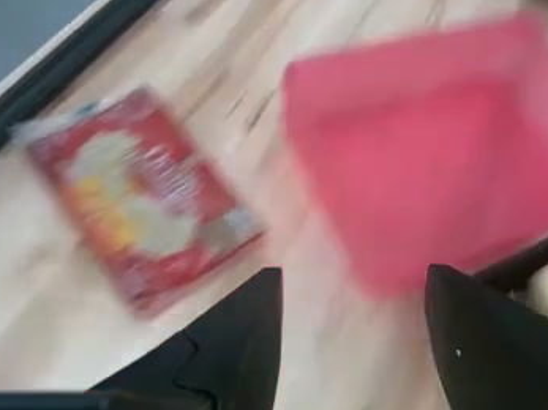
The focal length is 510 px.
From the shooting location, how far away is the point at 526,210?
42.8 cm

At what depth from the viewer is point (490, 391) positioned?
0.07m

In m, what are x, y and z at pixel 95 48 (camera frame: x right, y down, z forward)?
(-0.155, -0.138, 0.457)

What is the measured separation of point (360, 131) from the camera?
45.2cm

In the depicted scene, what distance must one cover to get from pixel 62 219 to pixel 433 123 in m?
0.32

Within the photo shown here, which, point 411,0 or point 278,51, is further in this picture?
point 411,0

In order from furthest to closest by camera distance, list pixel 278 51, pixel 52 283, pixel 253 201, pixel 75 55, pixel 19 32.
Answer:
1. pixel 19 32
2. pixel 278 51
3. pixel 75 55
4. pixel 253 201
5. pixel 52 283

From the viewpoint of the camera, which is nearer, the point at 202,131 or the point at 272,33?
the point at 202,131

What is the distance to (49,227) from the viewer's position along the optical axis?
14.93 inches

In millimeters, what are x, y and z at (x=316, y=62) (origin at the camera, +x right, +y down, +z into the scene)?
(34, -110, 391)

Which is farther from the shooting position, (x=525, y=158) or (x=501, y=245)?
(x=525, y=158)

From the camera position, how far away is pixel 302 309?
36.8cm

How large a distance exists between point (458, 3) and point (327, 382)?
43.8 cm

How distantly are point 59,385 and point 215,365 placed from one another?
0.31 m

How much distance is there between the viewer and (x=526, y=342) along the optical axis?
0.07 metres

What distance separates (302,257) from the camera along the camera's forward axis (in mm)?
387

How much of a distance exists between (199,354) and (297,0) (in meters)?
0.52

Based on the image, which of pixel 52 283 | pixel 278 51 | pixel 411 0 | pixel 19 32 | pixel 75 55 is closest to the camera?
pixel 52 283

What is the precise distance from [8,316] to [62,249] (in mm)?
54

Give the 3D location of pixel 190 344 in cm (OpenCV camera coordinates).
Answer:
(-1.1, 1.9, 7.1)

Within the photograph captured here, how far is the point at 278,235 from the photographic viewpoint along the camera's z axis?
39.4cm

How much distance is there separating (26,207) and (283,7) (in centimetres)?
30.9

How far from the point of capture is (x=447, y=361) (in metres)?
0.09
